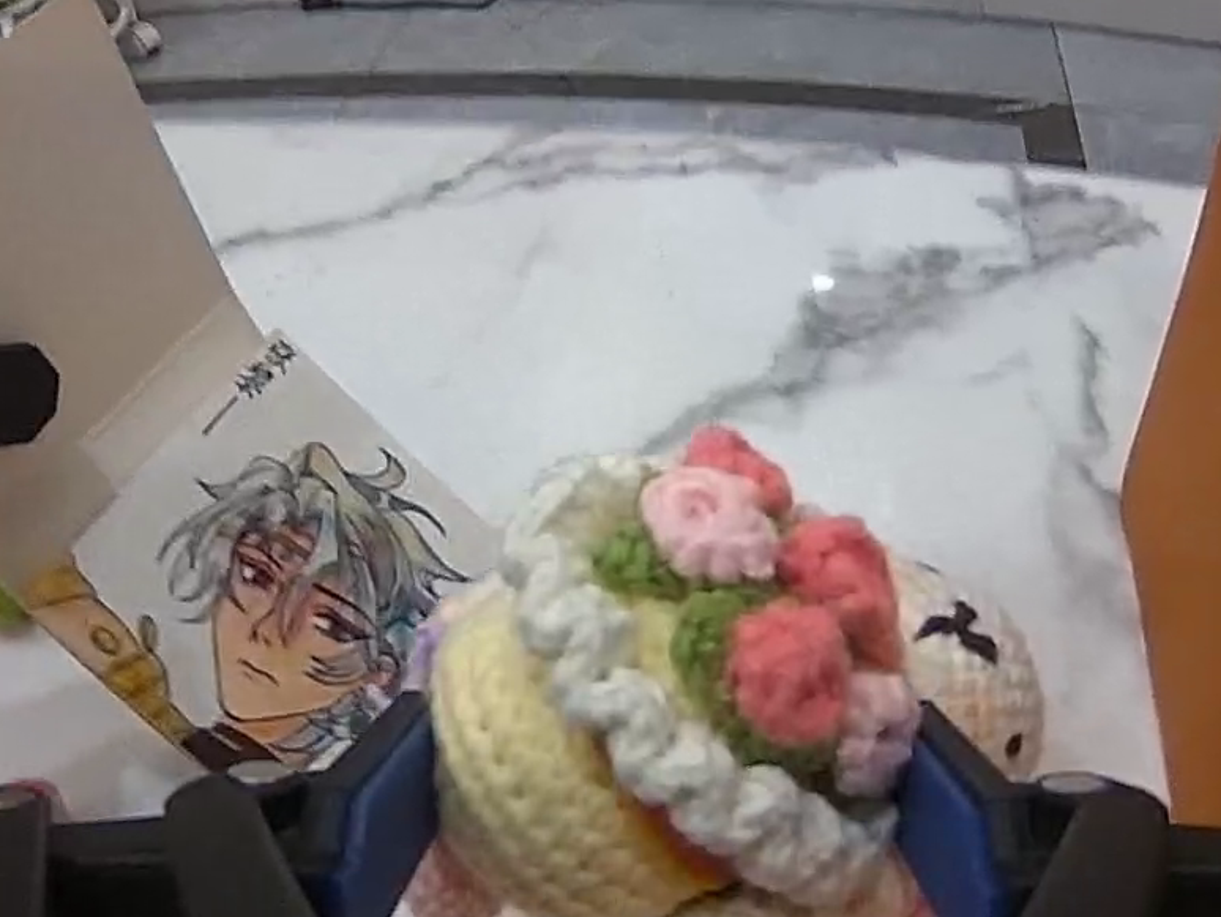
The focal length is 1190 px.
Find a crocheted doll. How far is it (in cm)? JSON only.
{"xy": [677, 709], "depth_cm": 11.6}
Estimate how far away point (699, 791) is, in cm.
11.2
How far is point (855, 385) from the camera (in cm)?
32.4
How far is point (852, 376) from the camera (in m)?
0.325
